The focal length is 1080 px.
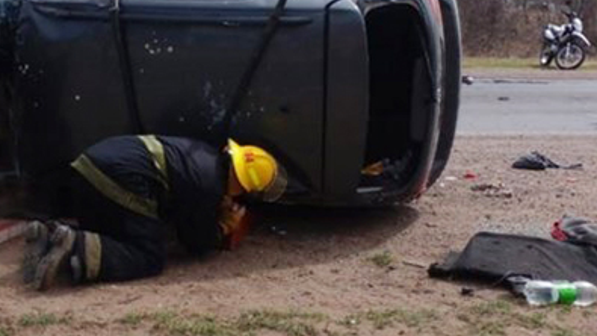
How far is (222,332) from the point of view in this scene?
4.31 meters

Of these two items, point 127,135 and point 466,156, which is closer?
point 127,135

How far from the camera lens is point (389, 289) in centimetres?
505

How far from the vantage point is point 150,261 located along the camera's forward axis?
4.95m

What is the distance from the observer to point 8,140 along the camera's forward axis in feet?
18.6

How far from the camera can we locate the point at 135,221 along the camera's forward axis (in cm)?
489

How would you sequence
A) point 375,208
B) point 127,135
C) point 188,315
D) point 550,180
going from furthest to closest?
point 550,180 > point 375,208 > point 127,135 > point 188,315

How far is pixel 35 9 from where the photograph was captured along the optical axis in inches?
217

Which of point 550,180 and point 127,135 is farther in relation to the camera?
point 550,180

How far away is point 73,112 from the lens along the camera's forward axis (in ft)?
18.0

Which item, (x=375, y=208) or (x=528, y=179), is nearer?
(x=375, y=208)

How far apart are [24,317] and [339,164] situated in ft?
6.11

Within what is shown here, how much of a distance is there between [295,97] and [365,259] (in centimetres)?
90

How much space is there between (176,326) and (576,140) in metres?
6.77

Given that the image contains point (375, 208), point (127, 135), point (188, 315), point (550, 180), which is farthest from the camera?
point (550, 180)

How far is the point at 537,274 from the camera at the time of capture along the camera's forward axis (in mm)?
5171

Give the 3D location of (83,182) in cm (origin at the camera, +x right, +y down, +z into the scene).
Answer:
(-97, 7, 482)

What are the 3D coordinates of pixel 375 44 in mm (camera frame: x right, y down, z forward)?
(463, -744, 6532)

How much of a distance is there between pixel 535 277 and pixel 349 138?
110 centimetres

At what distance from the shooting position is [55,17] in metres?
5.47

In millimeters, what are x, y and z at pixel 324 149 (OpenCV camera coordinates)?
(127, -96, 5435)

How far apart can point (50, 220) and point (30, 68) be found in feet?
2.76

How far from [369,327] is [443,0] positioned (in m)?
2.35
